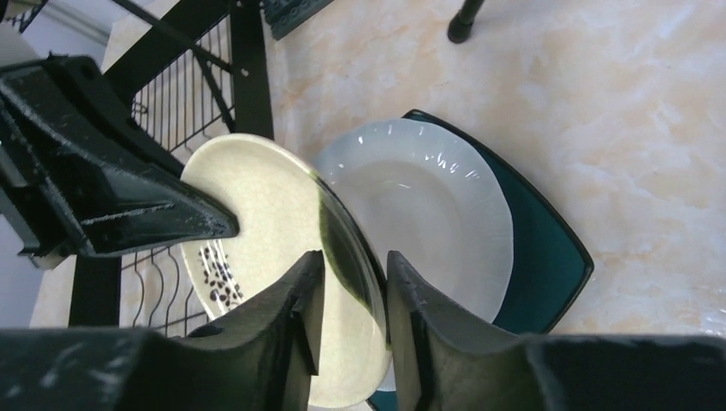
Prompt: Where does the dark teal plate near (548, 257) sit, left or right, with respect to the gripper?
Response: right

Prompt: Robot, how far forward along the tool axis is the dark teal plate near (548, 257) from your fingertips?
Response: 3.8 cm

